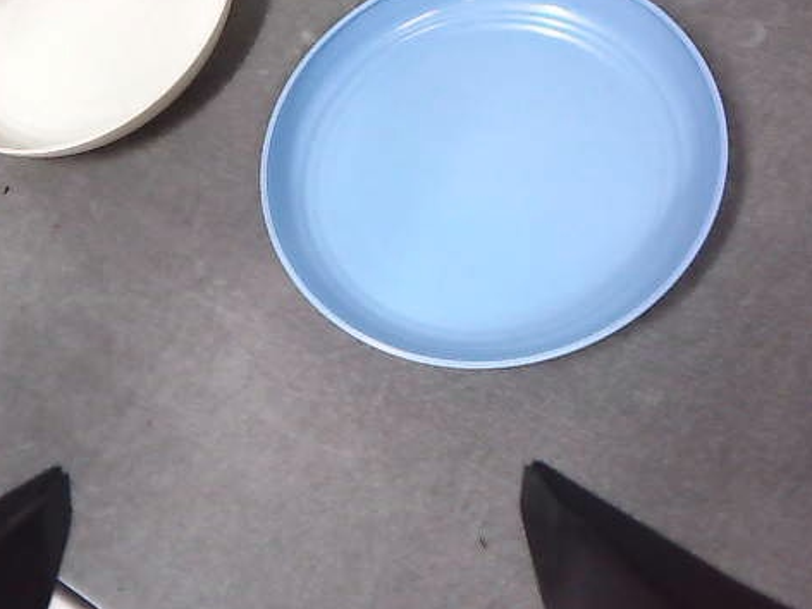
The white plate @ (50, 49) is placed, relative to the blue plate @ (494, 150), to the left in this shot.
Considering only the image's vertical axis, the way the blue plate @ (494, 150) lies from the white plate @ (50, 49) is down.
